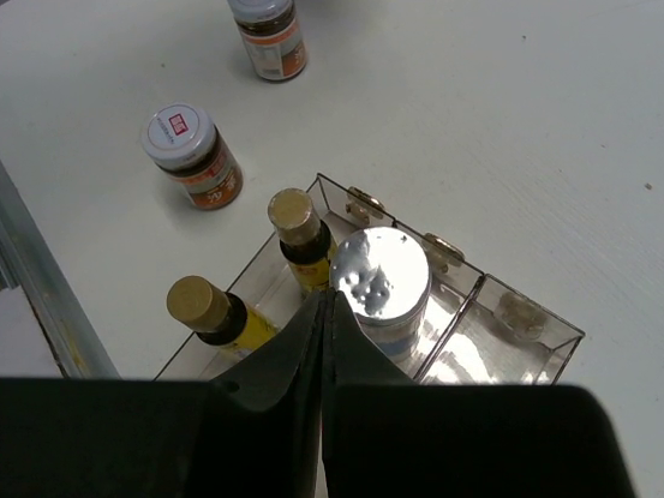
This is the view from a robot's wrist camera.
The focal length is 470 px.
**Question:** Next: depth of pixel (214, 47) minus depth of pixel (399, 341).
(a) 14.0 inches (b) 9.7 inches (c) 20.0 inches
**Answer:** b

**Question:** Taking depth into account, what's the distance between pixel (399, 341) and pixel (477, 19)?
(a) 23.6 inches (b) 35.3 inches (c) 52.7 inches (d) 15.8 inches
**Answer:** d

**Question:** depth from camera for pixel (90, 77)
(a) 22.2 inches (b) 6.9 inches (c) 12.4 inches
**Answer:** a

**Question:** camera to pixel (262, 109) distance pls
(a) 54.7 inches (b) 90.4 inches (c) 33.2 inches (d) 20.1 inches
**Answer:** d

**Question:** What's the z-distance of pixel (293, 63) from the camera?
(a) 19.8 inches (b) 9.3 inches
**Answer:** a

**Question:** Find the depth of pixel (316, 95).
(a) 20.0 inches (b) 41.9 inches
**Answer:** a

